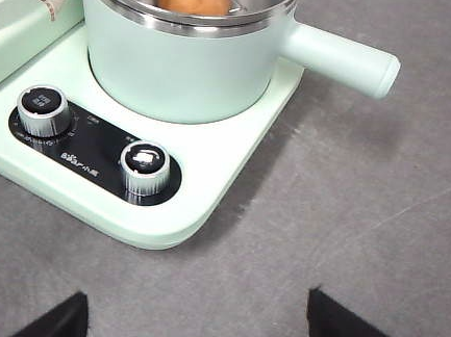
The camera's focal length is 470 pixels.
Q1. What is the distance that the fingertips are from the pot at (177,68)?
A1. roughly 22 cm

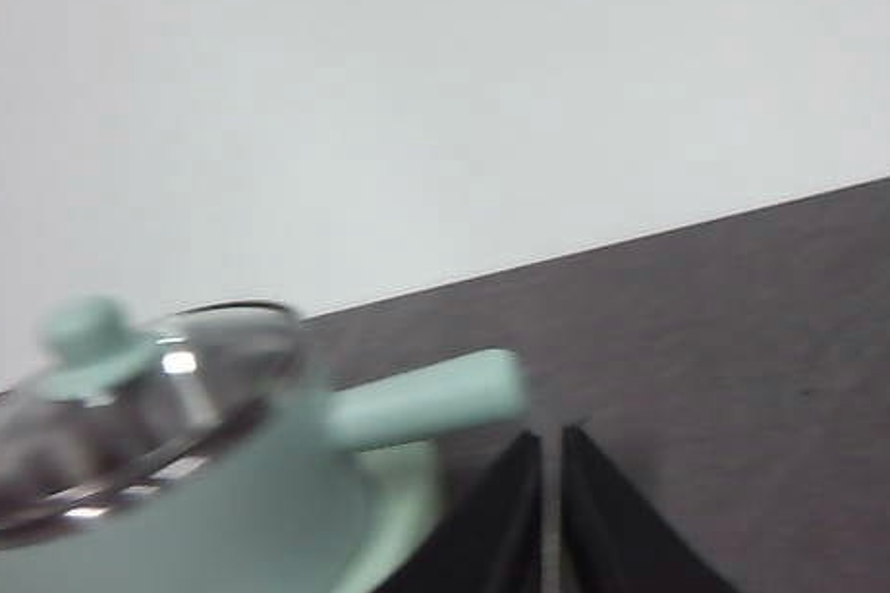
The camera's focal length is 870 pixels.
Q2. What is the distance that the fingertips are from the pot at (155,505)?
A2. roughly 23 cm

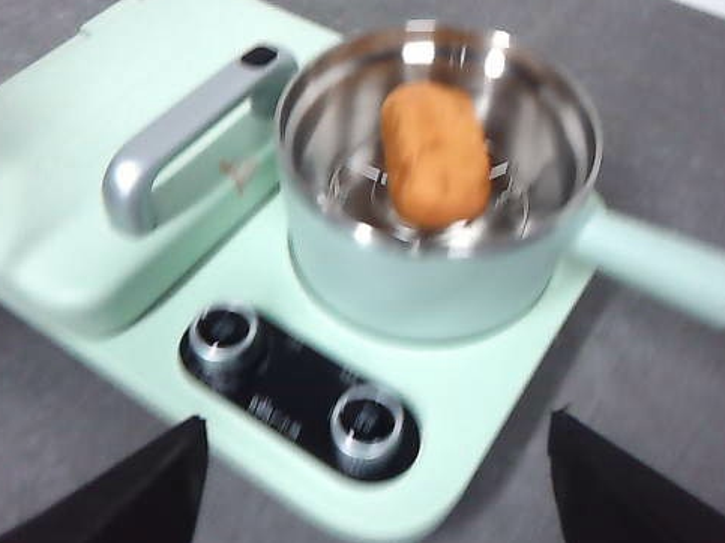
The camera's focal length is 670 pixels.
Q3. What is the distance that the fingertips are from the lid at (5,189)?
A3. roughly 32 cm

